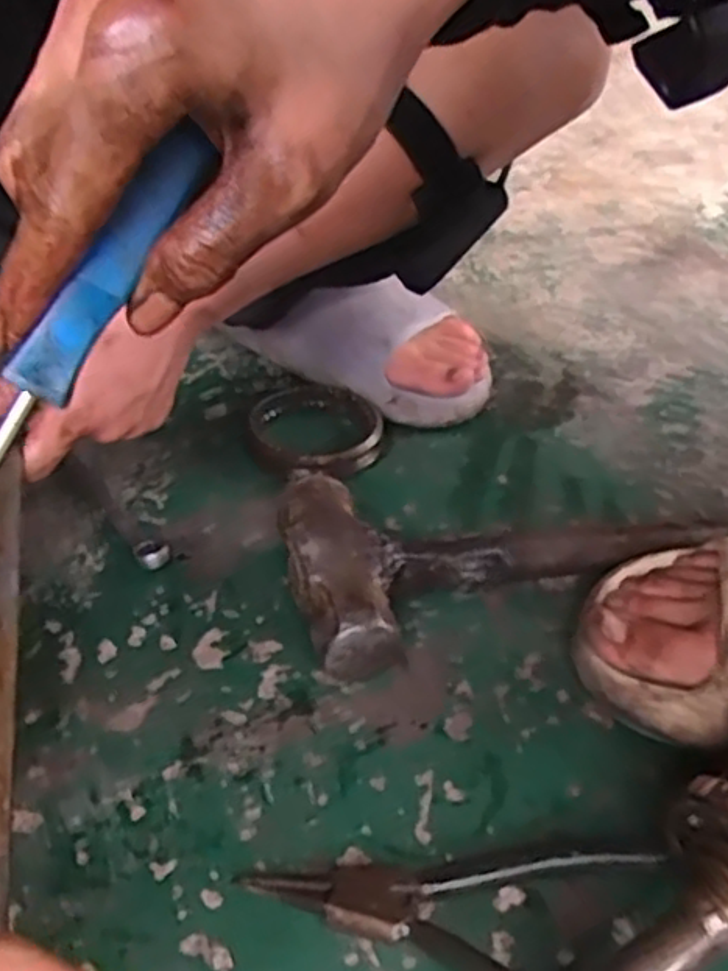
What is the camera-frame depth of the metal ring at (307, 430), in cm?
60.7
